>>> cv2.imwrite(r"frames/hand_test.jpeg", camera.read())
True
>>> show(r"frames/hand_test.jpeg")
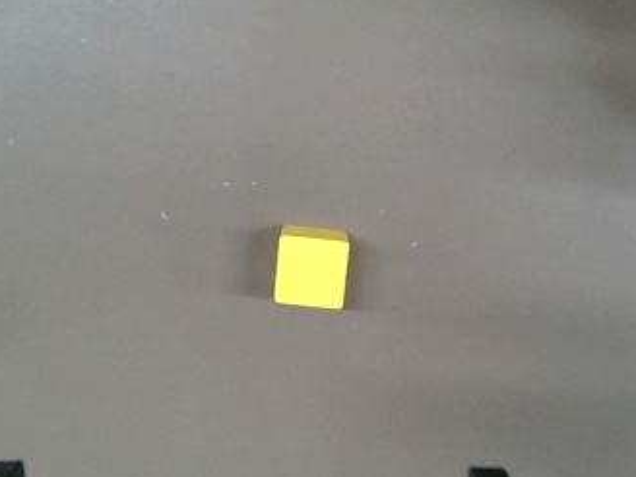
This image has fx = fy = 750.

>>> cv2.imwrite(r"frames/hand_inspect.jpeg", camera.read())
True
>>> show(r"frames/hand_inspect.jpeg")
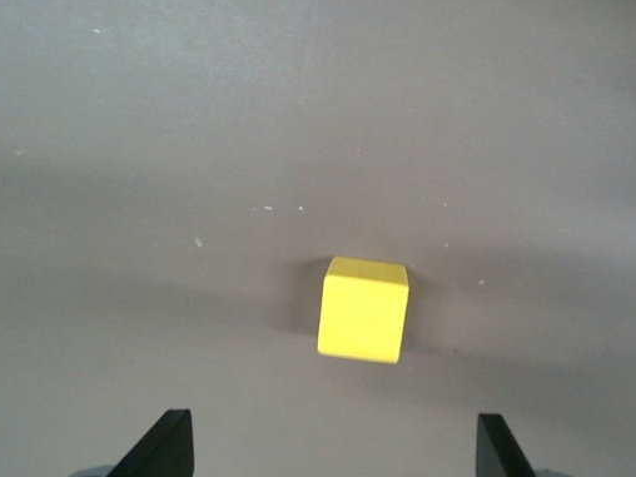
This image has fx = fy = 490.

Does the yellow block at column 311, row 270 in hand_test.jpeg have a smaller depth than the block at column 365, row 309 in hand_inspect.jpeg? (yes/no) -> no
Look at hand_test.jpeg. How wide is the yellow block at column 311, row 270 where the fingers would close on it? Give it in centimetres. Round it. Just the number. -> 5
